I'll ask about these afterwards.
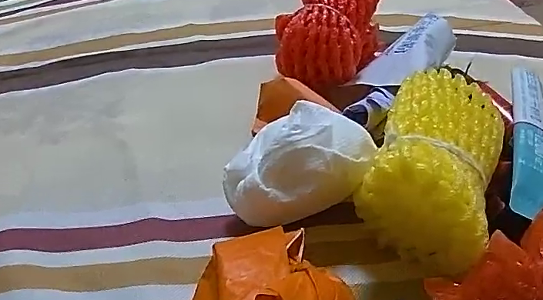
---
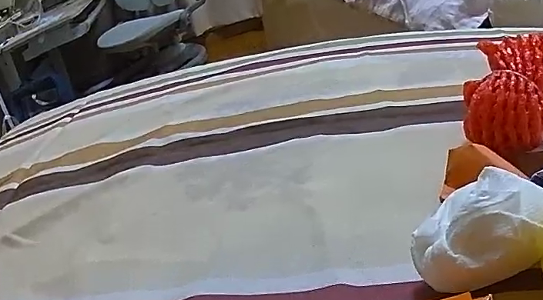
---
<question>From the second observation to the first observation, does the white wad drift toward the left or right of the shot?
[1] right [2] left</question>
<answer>[2]</answer>
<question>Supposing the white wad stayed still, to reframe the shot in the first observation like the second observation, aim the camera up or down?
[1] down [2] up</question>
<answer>[2]</answer>
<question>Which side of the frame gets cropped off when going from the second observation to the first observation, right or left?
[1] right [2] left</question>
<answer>[2]</answer>
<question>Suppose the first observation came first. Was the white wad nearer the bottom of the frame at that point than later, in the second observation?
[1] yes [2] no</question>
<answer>[2]</answer>
